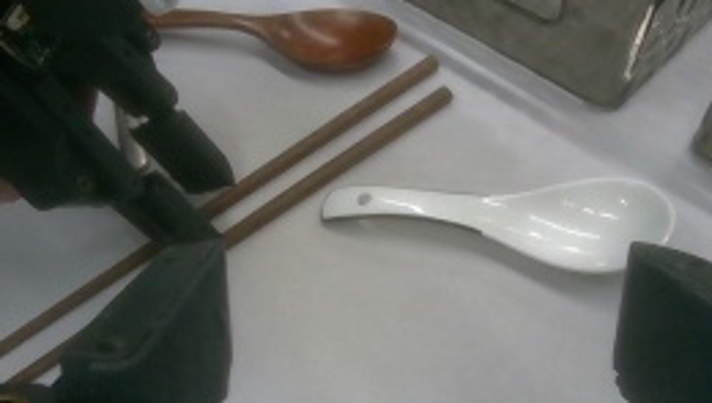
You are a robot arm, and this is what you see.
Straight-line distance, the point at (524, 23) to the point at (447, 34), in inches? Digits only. 1.9
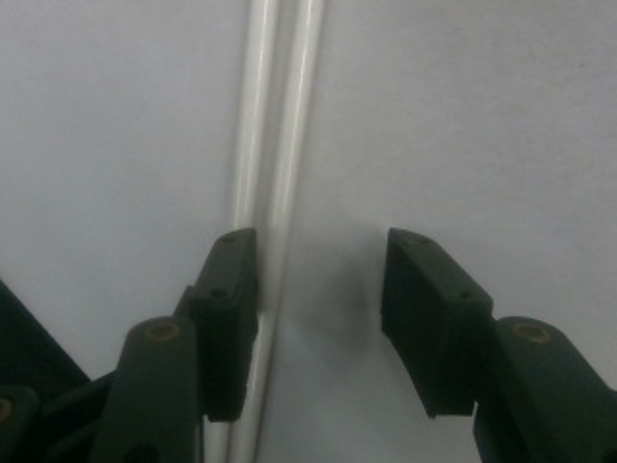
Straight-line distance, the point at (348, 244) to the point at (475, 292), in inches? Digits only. 1.8
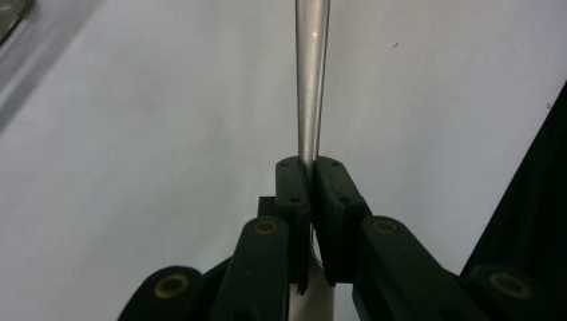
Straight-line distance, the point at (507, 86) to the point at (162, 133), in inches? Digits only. 7.7
